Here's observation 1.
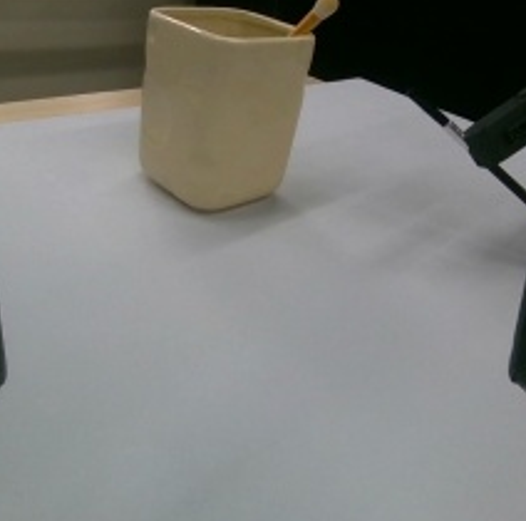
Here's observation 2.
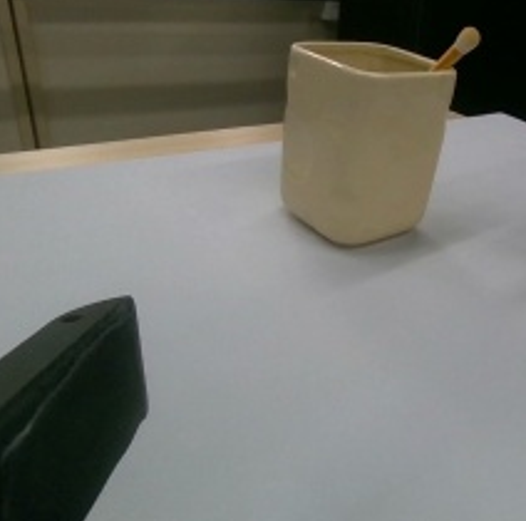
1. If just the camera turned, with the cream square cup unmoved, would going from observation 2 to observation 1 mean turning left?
no
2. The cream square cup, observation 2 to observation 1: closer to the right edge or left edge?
left edge
